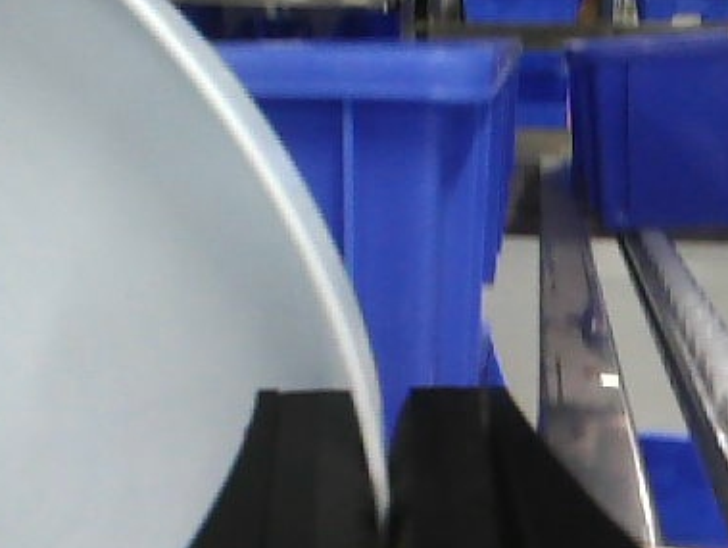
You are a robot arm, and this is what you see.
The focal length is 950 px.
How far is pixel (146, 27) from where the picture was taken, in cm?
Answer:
11.7
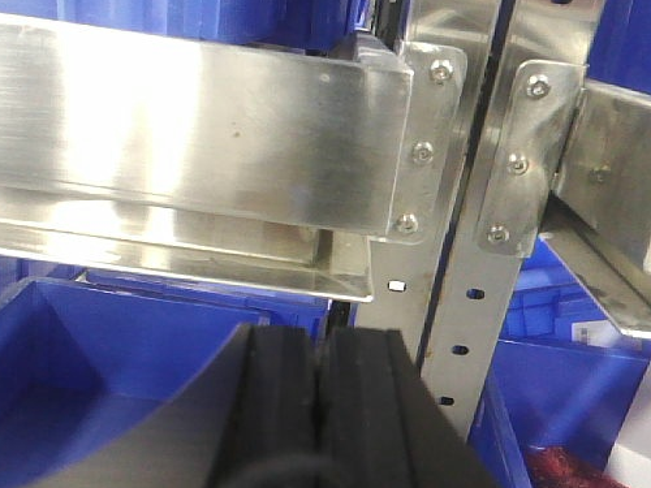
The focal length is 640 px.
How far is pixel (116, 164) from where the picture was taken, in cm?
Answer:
25.5
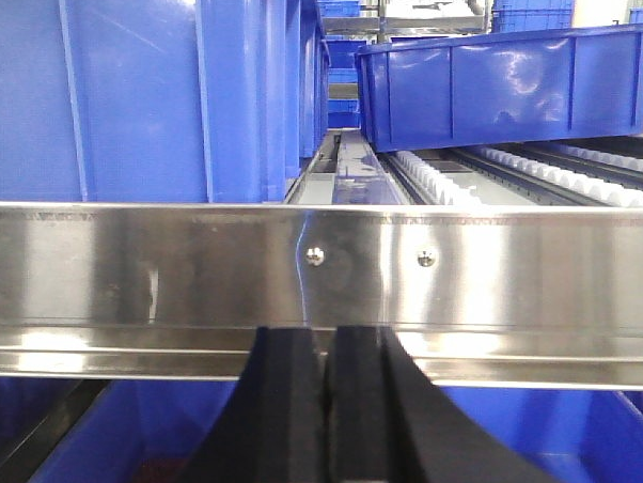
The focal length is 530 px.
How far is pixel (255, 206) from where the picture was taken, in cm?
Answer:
26.2
